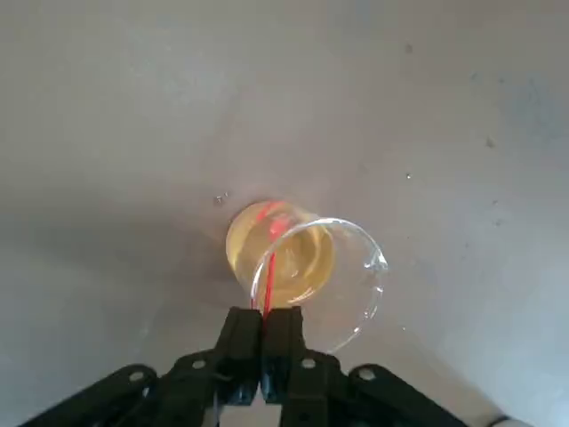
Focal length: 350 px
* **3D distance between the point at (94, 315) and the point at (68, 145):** 11.7 centimetres
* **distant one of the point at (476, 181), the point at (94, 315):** the point at (476, 181)
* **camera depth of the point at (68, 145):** 21.4 centimetres
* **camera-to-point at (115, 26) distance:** 21.0 centimetres
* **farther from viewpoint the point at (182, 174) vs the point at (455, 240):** the point at (455, 240)
